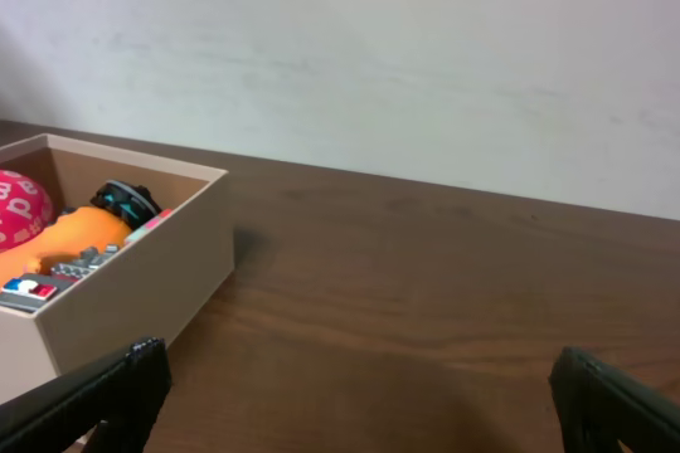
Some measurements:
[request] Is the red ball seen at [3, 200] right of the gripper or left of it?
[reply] left
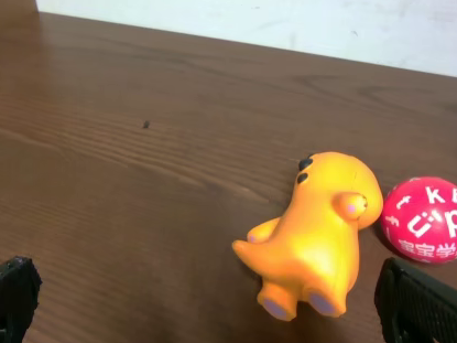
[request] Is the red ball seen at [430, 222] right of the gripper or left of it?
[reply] right
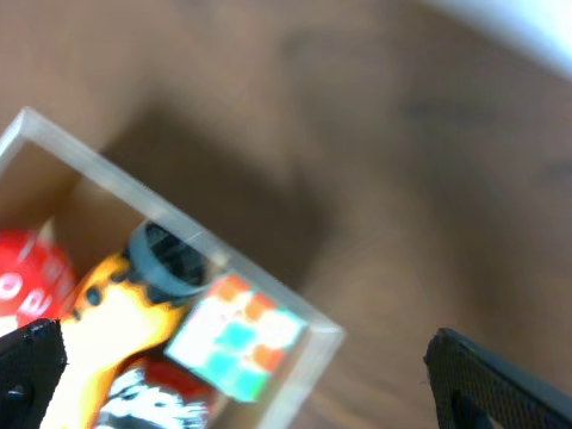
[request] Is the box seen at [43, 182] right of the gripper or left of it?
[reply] left
